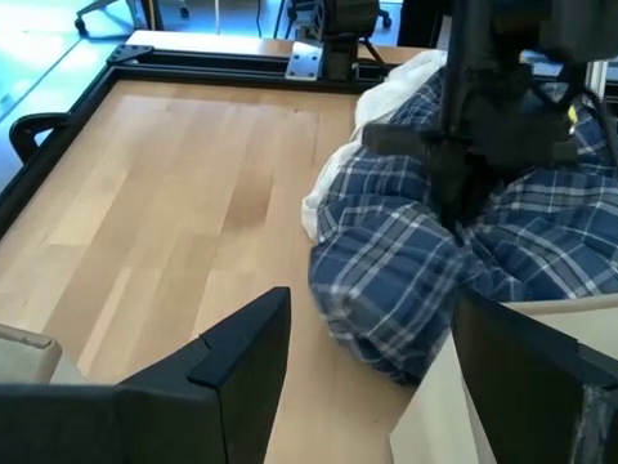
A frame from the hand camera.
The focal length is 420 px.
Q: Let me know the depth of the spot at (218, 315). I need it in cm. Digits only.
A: 41
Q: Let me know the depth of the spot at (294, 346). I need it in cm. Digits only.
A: 39
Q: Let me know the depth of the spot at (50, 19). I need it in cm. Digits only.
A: 280
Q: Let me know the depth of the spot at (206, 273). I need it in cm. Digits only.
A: 44
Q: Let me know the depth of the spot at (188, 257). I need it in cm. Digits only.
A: 46
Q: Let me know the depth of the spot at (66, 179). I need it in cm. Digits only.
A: 53
